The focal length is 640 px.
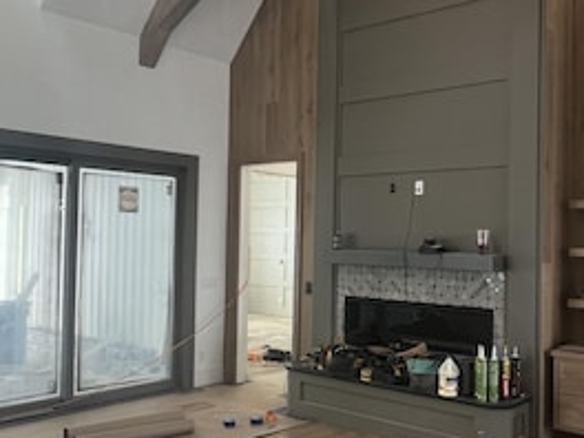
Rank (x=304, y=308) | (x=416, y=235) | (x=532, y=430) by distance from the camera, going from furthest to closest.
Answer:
(x=304, y=308)
(x=416, y=235)
(x=532, y=430)

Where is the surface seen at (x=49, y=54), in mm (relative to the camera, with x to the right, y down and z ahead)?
(-1969, -1376, 5806)

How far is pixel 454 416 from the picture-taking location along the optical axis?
14.4 ft

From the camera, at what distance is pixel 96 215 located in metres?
6.21

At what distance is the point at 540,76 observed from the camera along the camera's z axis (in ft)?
14.5

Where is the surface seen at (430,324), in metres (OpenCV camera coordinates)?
(1.16, 0.87, 5.18)

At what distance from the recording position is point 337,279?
19.2 ft

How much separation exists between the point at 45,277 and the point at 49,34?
206cm

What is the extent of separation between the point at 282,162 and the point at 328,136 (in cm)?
71

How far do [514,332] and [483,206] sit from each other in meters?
0.99

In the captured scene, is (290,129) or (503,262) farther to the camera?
(290,129)

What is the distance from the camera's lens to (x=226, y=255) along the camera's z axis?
7009 millimetres

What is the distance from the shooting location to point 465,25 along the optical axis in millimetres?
4978

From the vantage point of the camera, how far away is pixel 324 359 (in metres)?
5.35

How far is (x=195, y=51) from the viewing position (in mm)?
6787

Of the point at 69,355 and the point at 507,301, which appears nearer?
the point at 507,301

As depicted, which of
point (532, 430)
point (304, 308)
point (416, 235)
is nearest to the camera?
point (532, 430)

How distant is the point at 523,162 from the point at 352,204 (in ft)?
5.68

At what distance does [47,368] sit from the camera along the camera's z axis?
5.95 metres

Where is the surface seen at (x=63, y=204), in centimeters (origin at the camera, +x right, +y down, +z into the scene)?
(-193, -12, 600)

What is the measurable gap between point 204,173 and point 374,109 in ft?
6.80

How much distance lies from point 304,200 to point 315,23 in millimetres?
1722

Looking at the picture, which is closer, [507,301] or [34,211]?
[507,301]
